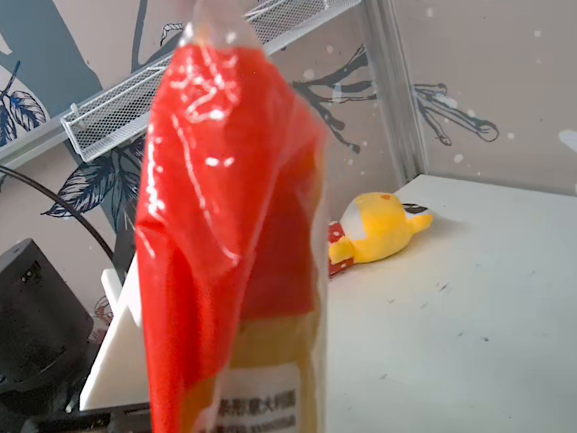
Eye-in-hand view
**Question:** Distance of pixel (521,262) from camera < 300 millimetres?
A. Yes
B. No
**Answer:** B.

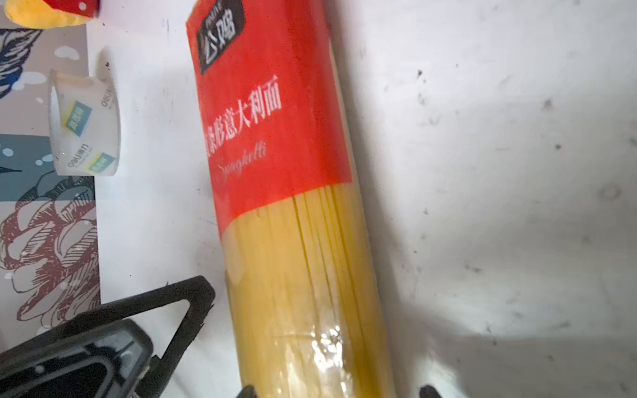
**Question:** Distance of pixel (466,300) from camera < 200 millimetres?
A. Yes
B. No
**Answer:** A.

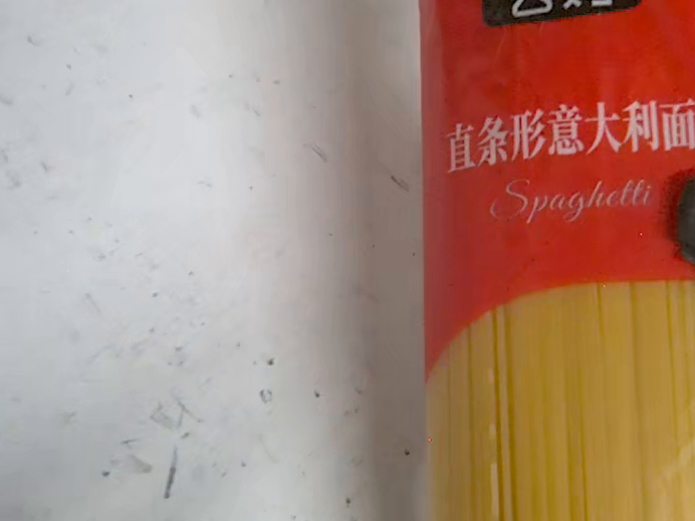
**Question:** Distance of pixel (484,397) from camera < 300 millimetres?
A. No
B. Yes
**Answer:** B.

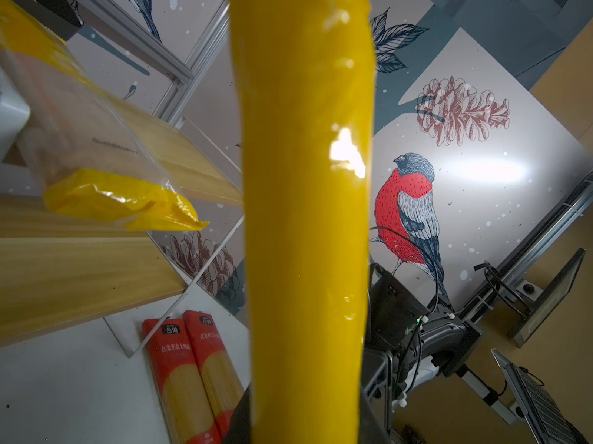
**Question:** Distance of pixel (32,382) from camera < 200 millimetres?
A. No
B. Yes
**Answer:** A.

